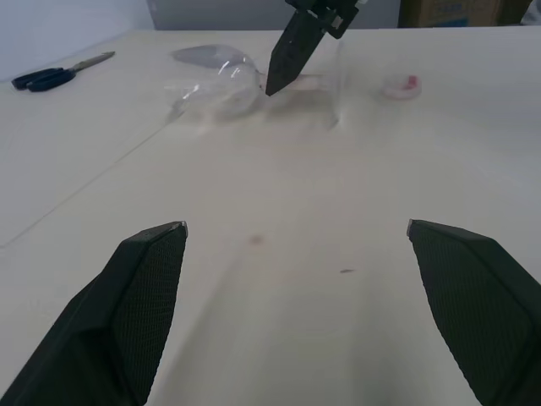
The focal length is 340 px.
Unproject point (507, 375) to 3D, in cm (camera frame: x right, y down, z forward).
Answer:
(4.4, 3.2, 6.2)

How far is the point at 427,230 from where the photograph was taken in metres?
0.09

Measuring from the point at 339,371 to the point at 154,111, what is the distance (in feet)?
1.14

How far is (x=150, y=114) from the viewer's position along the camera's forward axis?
379 mm

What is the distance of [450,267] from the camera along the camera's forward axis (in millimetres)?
80

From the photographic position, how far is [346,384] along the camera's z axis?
5.27 inches

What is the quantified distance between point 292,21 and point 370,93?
132 millimetres

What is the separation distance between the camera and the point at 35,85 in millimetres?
493

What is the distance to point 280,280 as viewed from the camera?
0.18 meters

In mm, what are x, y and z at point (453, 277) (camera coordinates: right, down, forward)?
(43, 17, 79)

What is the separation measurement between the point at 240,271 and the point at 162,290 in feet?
0.38

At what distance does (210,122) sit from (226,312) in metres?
0.23

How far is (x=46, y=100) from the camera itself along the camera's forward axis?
1.552ft

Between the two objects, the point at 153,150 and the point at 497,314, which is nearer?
the point at 497,314

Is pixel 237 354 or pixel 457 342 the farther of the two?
pixel 237 354

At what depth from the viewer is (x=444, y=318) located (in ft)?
0.27

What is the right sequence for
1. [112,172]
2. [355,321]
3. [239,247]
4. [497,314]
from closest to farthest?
[497,314] < [355,321] < [239,247] < [112,172]

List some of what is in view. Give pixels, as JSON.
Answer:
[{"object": "wine glass", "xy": [220, 79]}]
